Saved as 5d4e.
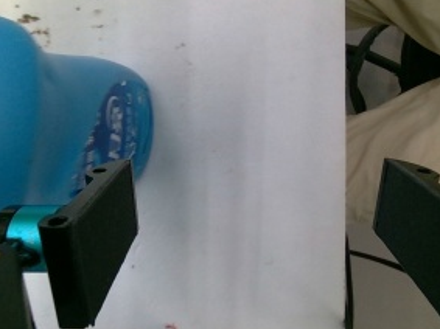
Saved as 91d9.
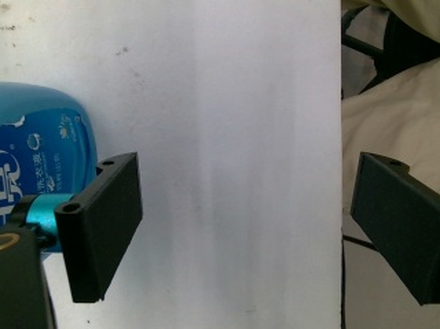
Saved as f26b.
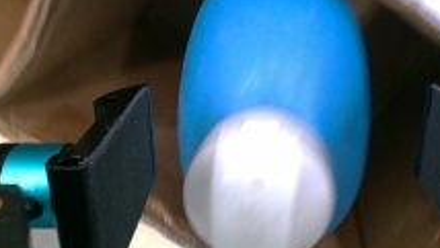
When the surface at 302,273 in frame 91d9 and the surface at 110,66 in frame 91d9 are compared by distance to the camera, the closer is the surface at 110,66 in frame 91d9.
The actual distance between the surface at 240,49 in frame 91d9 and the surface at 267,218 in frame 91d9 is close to four inches.
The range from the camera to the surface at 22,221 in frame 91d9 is three inches.
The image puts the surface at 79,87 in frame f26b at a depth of seven inches.
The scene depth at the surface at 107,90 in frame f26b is seven inches.
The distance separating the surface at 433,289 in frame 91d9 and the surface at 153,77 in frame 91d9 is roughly six inches.
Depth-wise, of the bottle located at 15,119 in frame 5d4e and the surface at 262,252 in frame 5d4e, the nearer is the bottle located at 15,119 in frame 5d4e.
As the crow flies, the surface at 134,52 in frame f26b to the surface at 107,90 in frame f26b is two inches.
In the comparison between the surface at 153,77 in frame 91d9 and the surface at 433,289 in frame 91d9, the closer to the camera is the surface at 433,289 in frame 91d9.
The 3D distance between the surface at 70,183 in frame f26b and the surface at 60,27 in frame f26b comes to three inches.
